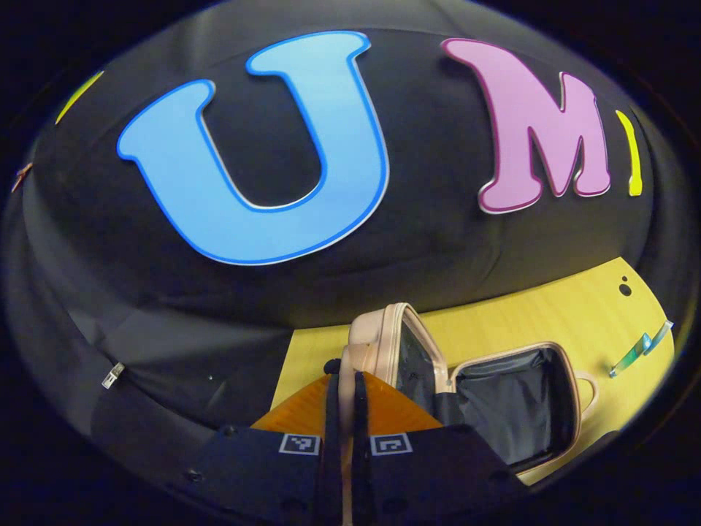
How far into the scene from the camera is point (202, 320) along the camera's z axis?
429mm

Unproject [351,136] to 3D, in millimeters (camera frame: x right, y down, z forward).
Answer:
(2, -154, 218)

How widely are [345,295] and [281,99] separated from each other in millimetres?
357

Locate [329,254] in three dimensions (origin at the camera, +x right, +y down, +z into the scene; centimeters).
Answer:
(-3.0, -1.4, 33.2)

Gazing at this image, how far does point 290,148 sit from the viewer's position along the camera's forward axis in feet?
0.733

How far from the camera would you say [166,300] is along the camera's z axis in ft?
1.245

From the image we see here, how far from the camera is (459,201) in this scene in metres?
0.281

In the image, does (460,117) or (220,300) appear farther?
(220,300)

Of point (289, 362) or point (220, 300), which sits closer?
point (220, 300)

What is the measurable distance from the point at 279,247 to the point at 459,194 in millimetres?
254

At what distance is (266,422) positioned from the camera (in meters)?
0.072

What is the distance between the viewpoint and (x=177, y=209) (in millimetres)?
248

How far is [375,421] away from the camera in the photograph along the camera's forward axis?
0.260 ft

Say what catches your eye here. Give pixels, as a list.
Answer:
- lid [377,340]

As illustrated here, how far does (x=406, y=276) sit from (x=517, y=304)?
34.3 cm

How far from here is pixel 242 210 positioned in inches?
10.32

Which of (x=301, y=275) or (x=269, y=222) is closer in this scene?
(x=269, y=222)

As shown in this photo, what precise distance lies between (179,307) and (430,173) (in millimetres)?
537
